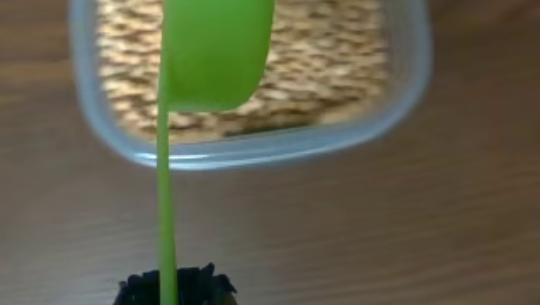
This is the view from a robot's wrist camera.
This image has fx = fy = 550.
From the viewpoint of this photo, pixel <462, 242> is 33 cm away.
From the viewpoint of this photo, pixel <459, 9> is 34 cm away.
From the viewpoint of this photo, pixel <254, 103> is 28 cm away.
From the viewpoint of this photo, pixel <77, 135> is 32 cm away.
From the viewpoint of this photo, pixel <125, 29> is 26 cm away.
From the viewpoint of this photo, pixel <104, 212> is 32 cm away.
